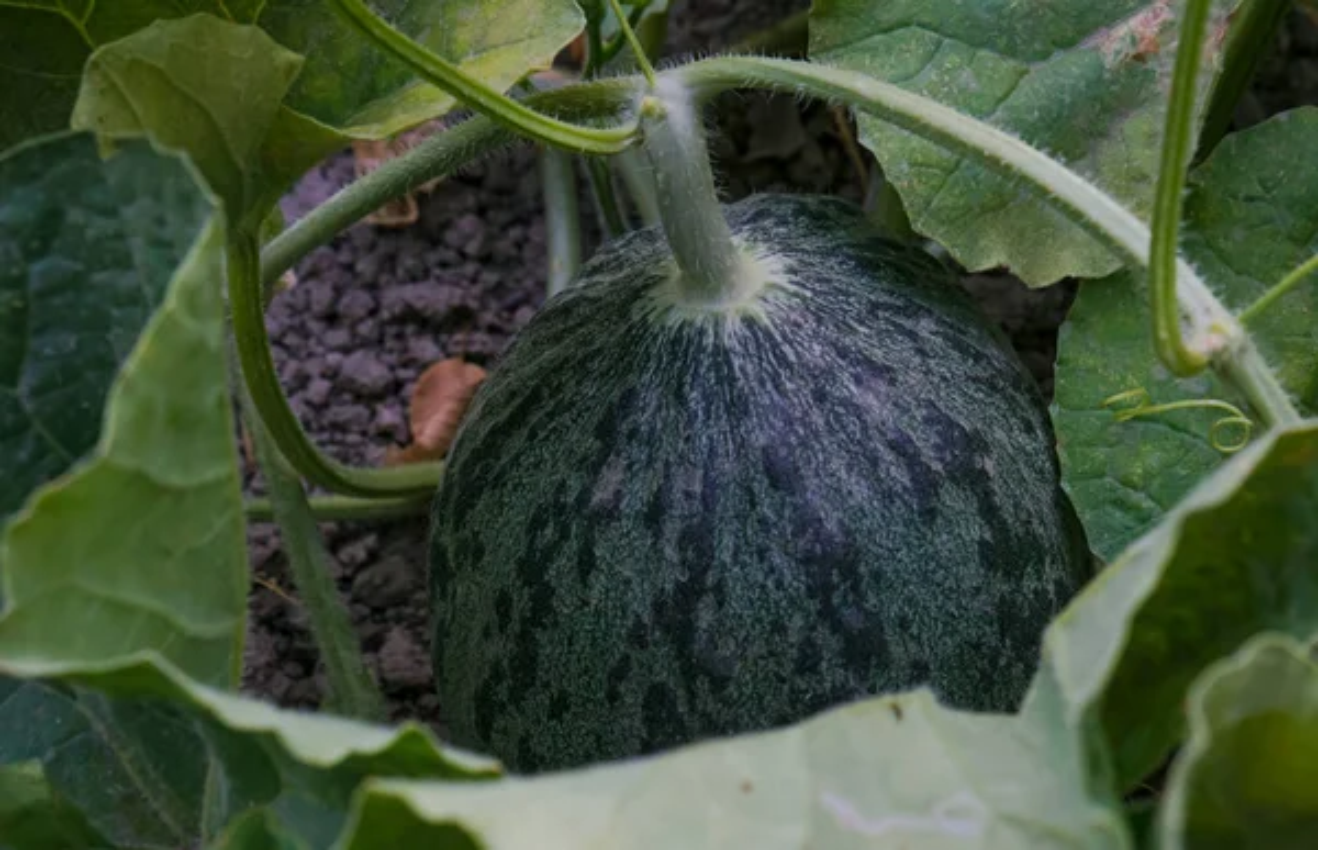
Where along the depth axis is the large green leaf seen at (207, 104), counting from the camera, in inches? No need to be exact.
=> Roughly 21 inches.
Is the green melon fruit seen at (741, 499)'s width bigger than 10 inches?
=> No
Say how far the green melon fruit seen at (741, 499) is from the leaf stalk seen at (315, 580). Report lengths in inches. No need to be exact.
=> roughly 6 inches
